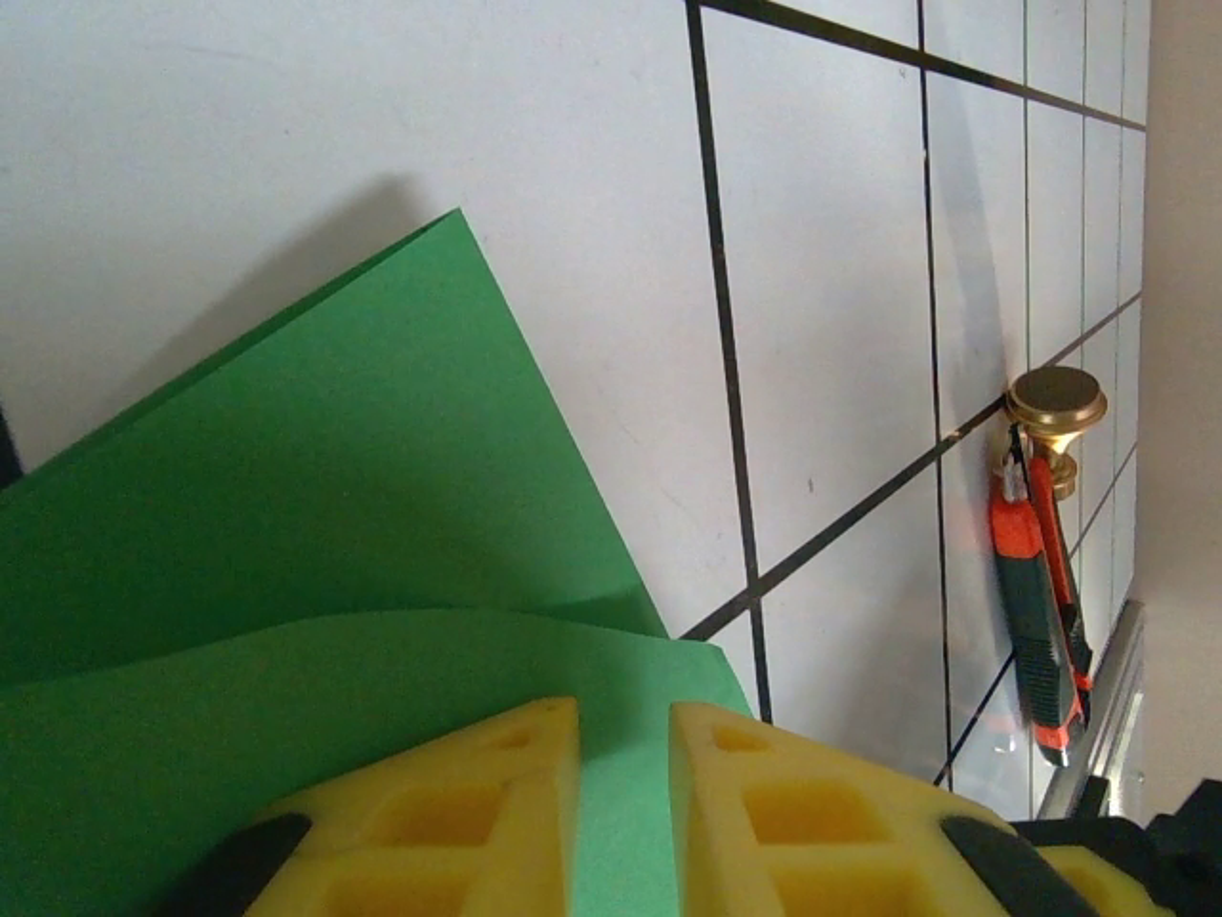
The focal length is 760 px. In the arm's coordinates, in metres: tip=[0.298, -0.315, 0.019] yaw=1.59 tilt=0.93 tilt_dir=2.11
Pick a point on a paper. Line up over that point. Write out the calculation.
Paper: at (344, 497)
Spot straight below the gripper: (582, 725)
Error right in the picture ≈ -0.031 m
Error up in the picture ≈ 0.032 m
Picture right, in the arm's axes = (cos(yaw), sin(yaw)) = (cos(1.59), sin(1.59)) = (-0.019, 1.000)
Picture up, in the arm's axes = (-sin(yaw), cos(yaw)) = (-1.000, -0.019)
Move = error right × picture right + error up × picture up = -0.031 × (-0.019, 1.000) + 0.032 × (-1.000, -0.019) = (-0.031, -0.032) m
New position = tip + move = (0.298, -0.315) + (-0.031, -0.032) = (0.267, -0.347) m
Length of the move = √((-0.031)² + (-0.032)²) = 0.045 m
Lined up already (within 0.02 m)? 0.045 ≥ 0.02, so no
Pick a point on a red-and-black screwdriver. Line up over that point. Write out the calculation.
Red-and-black screwdriver: at (1041, 612)
Spot straight below the gripper: (582, 725)
Error right in the picture ≈ 0.227 m
Error up in the picture ≈ -0.026 m, ignoring height (the point only appears above the landing spot because of the viewpoint)
Picture right, in the arm's axes = (cos(yaw), sin(yaw)) = (cos(1.59), sin(1.59)) = (-0.019, 1.000)
Picture up, in the arm's axes = (-sin(yaw), cos(yaw)) = (-1.000, -0.019)
Move = error right × picture right + error up × picture up = 0.227 × (-0.019, 1.000) + (-0.026) × (-1.000, -0.019) = (0.022, 0.227) m
New position = tip + move = (0.298, -0.315) + (0.022, 0.227) = (0.320, -0.088) m
Length of the move = √(0.022² + 0.227²) = 0.228 m
Lined up already (within 0.02 m)? 0.228 ≥ 0.02, so no
